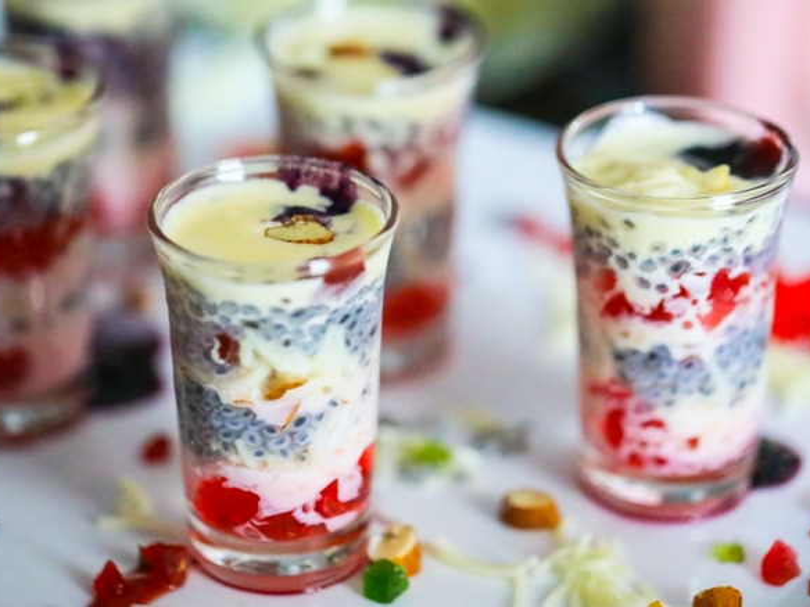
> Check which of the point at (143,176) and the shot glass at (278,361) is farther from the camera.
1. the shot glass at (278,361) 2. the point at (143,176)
2.
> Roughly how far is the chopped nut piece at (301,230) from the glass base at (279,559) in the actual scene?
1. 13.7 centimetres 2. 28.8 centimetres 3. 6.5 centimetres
3.
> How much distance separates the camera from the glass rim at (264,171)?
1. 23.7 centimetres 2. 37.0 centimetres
2.
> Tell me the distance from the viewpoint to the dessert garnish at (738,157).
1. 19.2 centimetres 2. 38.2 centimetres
2.
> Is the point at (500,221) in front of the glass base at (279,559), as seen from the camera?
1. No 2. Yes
1.
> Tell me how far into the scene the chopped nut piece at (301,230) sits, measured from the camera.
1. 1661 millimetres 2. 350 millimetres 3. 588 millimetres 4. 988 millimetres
2.
